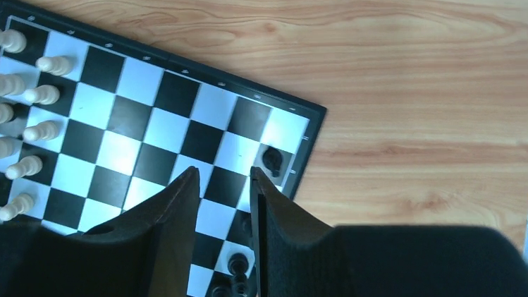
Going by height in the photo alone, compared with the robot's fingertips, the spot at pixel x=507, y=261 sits lower.
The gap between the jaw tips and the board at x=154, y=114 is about 12.8 centimeters.
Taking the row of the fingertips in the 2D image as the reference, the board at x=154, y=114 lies above it.
